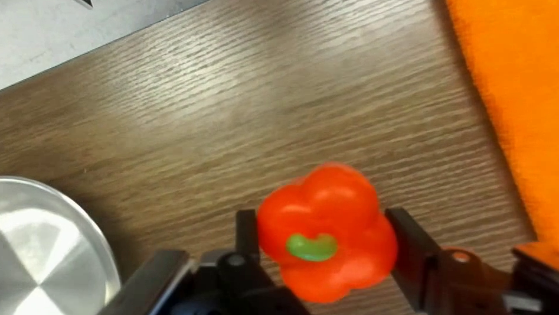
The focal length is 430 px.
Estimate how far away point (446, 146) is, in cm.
24.1
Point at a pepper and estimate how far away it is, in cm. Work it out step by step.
Position in the image: (340, 204)
Opposite edges: (271, 259), (380, 211)
Span in pixels = √((380 − 271)² + (259 − 211)²) = 119 px
True span ≈ 4.5 cm
Distance = focal length × true span ÷ span in pixels = 430 × 4.5 ÷ 119 = 16.3 cm
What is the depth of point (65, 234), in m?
0.281
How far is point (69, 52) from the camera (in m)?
1.022
